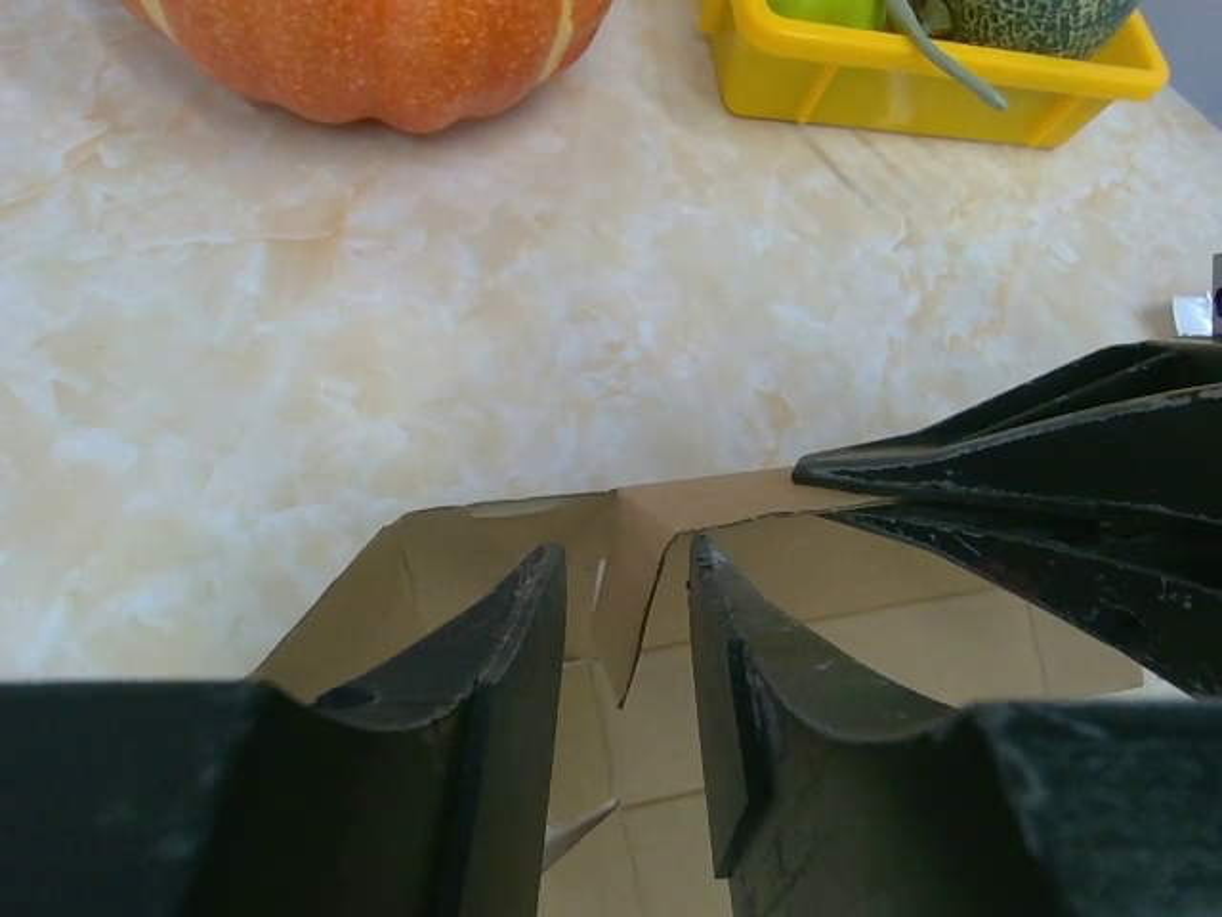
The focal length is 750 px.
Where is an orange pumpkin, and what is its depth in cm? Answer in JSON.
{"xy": [417, 65], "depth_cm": 26.7}
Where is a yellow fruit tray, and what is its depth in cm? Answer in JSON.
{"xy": [799, 71], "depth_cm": 35.6}
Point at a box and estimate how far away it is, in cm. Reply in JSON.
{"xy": [919, 619], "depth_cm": 29.5}
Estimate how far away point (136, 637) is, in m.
0.235
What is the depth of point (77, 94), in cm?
30.1
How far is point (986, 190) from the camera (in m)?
0.417
